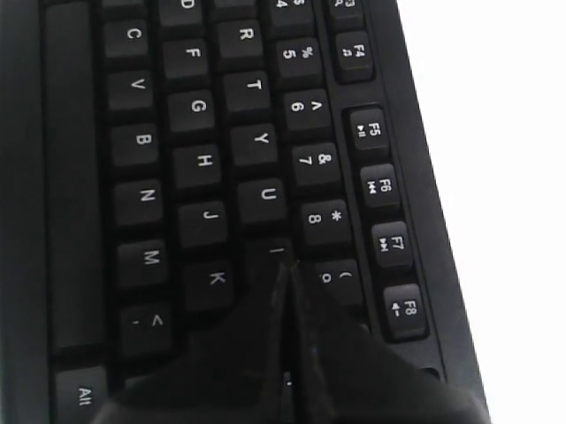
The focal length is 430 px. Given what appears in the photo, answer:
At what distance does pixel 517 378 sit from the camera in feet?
0.478

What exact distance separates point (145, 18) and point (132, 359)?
0.362 feet

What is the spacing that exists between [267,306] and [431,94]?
11.4 centimetres

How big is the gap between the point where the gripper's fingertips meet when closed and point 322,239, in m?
0.026

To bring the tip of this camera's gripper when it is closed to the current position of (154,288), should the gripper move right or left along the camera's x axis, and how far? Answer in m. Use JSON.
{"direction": "left", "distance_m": 0.040}

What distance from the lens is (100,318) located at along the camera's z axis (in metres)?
0.128

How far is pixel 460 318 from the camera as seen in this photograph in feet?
0.434

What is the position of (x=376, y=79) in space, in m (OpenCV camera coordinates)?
(0.032, -0.039, 0.149)

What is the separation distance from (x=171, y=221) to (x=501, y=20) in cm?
14.8

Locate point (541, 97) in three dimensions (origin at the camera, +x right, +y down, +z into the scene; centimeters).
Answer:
(9.9, -3.7, 16.7)

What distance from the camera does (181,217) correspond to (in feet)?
0.441

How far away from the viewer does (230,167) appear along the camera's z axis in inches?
5.48

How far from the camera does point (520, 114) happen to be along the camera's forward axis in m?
0.166

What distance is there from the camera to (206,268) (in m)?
0.131

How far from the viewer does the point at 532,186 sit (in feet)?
0.526

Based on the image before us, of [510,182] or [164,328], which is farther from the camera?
[510,182]

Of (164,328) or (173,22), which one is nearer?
(164,328)

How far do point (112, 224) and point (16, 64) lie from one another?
68 mm

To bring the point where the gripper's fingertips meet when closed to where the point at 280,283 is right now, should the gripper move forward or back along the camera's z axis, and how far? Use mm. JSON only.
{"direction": "back", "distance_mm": 20}

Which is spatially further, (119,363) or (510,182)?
(510,182)

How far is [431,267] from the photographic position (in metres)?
0.135

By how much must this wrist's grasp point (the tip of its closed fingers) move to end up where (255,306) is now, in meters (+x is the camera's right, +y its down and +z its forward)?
(-0.007, -0.011, -0.030)

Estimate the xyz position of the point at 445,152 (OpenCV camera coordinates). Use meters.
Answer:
(0.060, -0.016, 0.162)

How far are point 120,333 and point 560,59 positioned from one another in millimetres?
186

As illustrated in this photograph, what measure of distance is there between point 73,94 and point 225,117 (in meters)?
0.050
